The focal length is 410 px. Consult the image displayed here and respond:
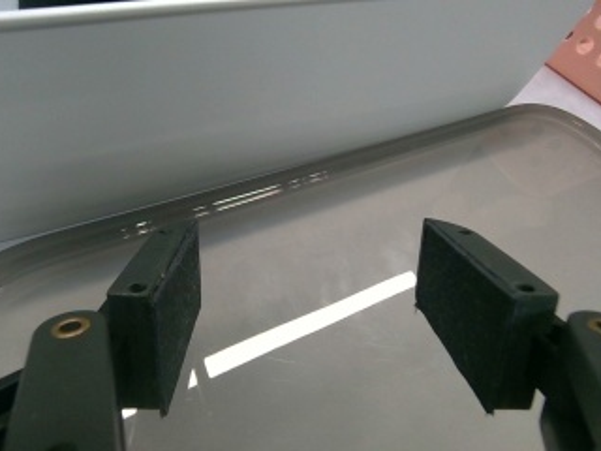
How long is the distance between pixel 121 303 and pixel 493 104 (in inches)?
8.63

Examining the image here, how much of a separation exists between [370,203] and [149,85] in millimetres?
103

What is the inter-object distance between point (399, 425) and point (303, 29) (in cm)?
11.9

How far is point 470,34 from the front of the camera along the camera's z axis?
0.522 ft

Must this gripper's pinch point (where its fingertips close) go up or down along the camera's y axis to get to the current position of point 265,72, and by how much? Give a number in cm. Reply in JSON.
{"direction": "up", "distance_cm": 5.3}

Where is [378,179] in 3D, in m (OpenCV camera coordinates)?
(0.034, -0.021, 0.186)

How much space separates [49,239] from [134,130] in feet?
0.165

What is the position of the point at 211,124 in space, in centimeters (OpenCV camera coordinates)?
(-2.9, -3.2, 12.8)

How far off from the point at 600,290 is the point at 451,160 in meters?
0.081

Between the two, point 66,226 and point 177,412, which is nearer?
point 177,412

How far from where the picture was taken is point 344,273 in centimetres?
15.1

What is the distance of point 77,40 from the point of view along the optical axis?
8.6cm

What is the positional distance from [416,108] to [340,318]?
101mm

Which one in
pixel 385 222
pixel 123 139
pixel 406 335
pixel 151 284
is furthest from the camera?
pixel 385 222

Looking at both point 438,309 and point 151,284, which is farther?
point 438,309

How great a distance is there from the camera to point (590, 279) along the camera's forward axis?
0.582 feet

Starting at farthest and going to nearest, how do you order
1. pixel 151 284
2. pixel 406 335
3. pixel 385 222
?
pixel 385 222, pixel 406 335, pixel 151 284

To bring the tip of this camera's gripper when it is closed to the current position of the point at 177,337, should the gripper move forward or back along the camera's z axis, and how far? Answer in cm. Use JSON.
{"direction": "back", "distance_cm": 3.7}

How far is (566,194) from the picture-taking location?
8.18 inches

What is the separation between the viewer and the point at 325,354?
0.131m

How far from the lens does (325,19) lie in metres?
0.117

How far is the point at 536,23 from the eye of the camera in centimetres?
17.7

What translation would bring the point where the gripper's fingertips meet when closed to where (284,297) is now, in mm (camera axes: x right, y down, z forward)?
(-6, 17, 26)

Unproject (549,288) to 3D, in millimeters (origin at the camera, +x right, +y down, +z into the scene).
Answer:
(41, 10, 70)

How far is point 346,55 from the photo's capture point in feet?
0.437

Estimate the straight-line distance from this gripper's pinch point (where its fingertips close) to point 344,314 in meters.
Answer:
0.039

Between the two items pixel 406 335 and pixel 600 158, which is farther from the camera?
pixel 600 158
